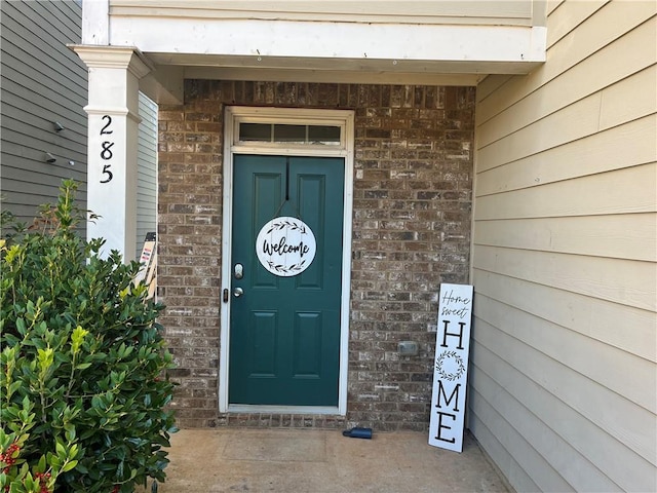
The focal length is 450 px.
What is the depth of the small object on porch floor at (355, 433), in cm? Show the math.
Edges: (342, 431), (372, 434)
Real size ≈ 22.7 cm
Size in the image = √((372 - 342)² + (434 - 431)²) = 30 px
Distance = focal length × real size / size in the image = 450 × 22.7 / 30 = 340.5 cm
